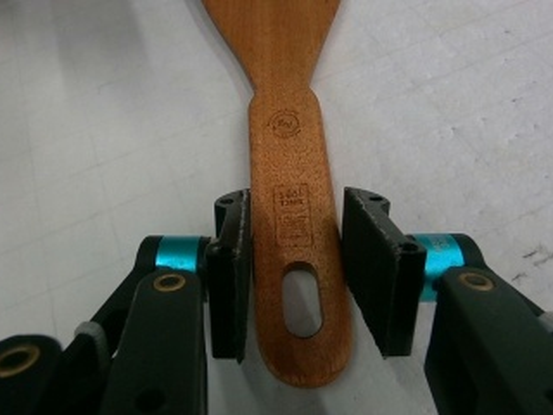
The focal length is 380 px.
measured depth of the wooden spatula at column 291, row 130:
11.4 cm
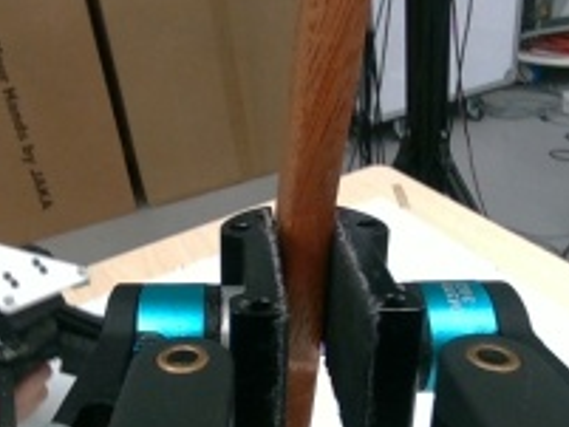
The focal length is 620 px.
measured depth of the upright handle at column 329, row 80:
8.5 cm
